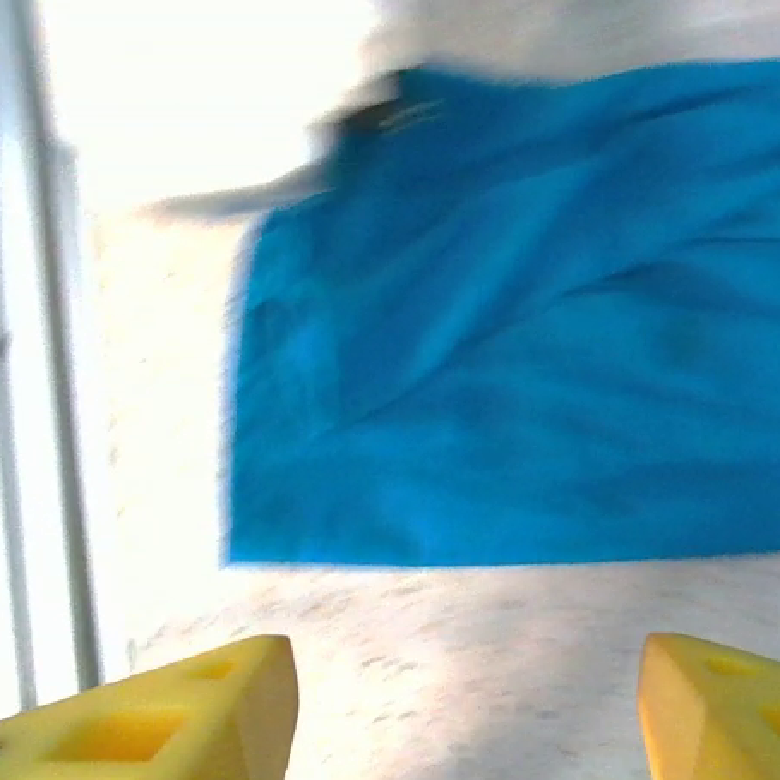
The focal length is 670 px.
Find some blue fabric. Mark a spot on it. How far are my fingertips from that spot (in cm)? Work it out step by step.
Where the fingertips would meet: at (466, 667), depth ~ 9.3 cm
Blue fabric: at (672, 309), depth ~ 29.1 cm
Ahead = object depth - fingertip depth = 29.1 - 9.3 = 19.8 cm
Right of the fingertips ~ 9.2 cm
Down from the fingertips ~ -8.2 cm
Straight-line distance = sqrt(ahead**2 + right**2 + down**2) = sqrt(19.8**2 + 9.2**2 + (-8.2)**2) = 23.3 cm
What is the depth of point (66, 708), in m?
0.070
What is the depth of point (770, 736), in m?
0.065
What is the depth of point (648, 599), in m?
0.283
